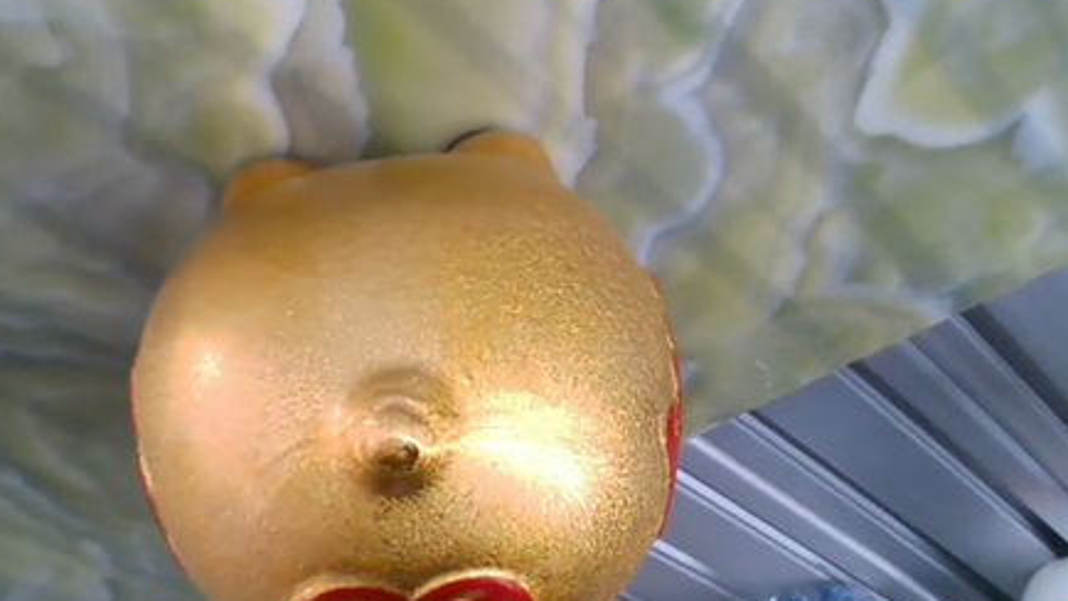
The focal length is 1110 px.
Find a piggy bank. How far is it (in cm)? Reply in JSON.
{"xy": [407, 368], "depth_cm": 21.2}
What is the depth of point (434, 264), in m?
0.220
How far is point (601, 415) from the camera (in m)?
0.226
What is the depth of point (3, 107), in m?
0.272
